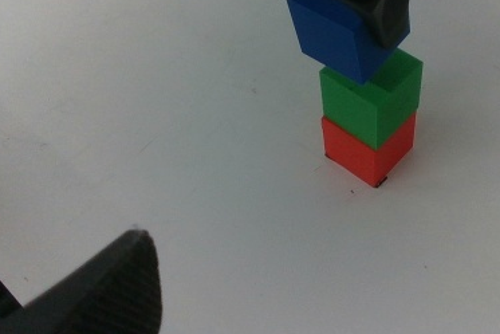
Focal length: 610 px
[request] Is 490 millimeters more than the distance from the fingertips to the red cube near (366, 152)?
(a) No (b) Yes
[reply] (b) Yes
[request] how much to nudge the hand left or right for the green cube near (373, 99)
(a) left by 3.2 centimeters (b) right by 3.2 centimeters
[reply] (b) right by 3.2 centimeters
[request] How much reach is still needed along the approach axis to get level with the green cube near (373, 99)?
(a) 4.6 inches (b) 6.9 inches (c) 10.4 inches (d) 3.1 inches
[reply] (c) 10.4 inches
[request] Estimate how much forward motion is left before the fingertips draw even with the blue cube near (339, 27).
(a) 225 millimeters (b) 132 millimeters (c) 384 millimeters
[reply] (a) 225 millimeters
